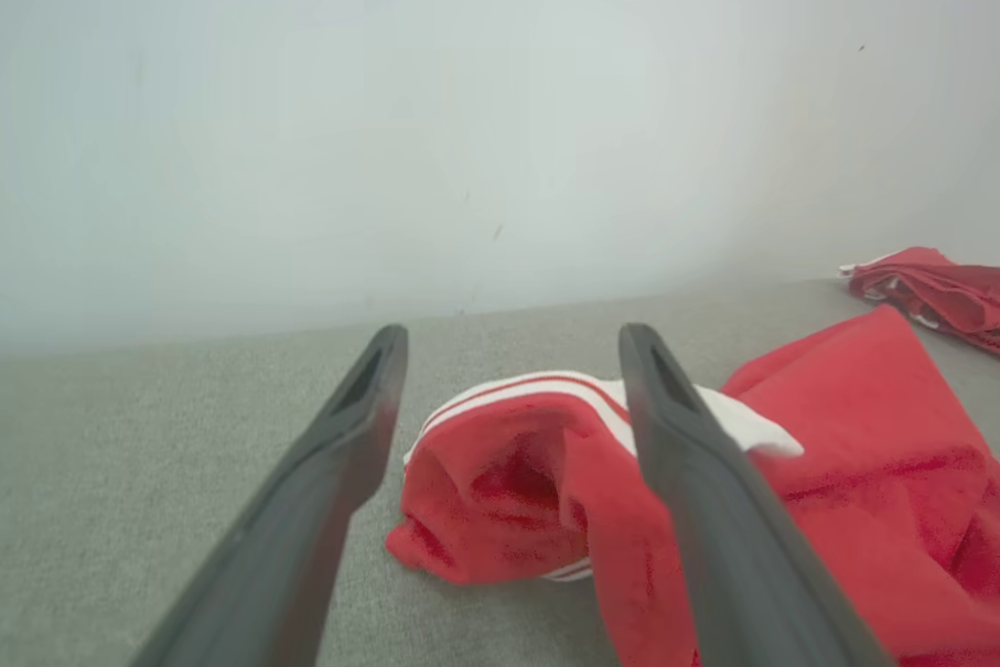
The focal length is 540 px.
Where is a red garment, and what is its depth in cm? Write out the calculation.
Pixel: (968, 300)
Edges: (950, 332), (977, 266)
Size in pixels = sqrt((977 - 950)^2 + (332 - 266)^2) = 71 px
True size: about 5.8 cm
Distance from the camera = focal length * true size / size in pixels = 540 * 5.8 / 71 = 44.1 cm
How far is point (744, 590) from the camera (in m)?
0.062
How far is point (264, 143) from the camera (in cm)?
41.0
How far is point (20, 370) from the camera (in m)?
0.284
